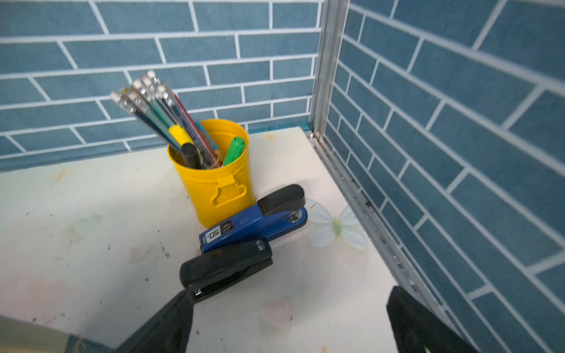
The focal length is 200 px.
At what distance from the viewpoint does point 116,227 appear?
0.953ft

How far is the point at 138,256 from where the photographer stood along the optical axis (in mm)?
263

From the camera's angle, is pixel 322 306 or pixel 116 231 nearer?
pixel 322 306

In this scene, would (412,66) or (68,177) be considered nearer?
(412,66)

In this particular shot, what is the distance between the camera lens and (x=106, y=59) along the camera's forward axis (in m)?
0.32

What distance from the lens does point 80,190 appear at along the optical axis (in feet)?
1.09

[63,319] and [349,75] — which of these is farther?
[349,75]

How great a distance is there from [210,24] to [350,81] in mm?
258

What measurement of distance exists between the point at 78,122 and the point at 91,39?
0.15 m

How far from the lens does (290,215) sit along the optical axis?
0.30m

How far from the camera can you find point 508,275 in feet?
0.63

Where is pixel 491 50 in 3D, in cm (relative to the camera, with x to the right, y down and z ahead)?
(18.5, -11.0, 17.6)

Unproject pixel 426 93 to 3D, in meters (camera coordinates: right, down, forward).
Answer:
(0.173, -0.100, 0.240)

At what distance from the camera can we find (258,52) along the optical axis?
1.224 ft

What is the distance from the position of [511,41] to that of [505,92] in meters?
0.04

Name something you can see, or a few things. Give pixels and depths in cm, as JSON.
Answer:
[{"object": "green marker", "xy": [233, 149], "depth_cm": 21.6}, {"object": "blue stapler", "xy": [254, 223], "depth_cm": 25.1}, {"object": "yellow cup", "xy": [219, 186], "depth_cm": 21.8}, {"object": "black stapler", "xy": [226, 264], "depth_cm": 21.6}, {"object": "table", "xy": [76, 214], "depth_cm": 30.3}]

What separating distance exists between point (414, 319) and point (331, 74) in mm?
432

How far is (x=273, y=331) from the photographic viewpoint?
218 mm
